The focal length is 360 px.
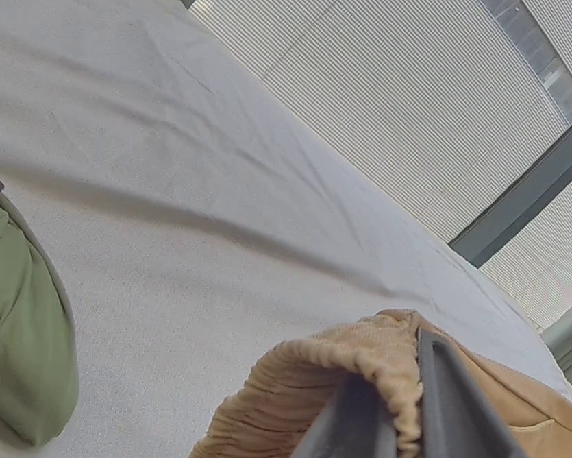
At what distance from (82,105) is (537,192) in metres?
1.397

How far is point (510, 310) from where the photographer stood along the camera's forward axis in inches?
44.73

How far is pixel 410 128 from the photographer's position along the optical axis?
1135mm

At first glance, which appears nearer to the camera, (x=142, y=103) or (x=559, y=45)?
(x=142, y=103)

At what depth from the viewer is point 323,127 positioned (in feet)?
3.770

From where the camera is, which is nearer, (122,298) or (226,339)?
(122,298)

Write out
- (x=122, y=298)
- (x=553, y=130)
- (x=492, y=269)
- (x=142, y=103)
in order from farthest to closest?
(x=492, y=269), (x=553, y=130), (x=142, y=103), (x=122, y=298)

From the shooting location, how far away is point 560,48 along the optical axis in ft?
3.006

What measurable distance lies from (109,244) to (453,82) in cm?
113.3

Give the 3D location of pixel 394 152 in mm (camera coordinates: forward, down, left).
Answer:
(1184, -264, -375)

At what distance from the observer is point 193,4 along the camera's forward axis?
0.955 m

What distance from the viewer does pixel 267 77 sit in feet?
3.520

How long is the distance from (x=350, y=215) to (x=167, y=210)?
17.63 inches

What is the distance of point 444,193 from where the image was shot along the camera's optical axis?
1.266m

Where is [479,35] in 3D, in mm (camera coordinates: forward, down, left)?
(937, -638, -618)

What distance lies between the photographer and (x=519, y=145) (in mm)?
1142

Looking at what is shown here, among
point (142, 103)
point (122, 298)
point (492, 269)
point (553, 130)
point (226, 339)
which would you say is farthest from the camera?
point (492, 269)

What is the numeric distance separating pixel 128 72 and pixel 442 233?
1.257 metres

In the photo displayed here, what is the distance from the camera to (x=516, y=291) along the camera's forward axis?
1.371 metres

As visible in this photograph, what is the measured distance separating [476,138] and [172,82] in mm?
1057

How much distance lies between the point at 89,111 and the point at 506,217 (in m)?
1.356

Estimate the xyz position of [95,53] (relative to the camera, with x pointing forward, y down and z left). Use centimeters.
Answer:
(44.5, -22.0, 27.5)

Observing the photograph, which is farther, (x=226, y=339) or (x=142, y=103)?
(x=142, y=103)
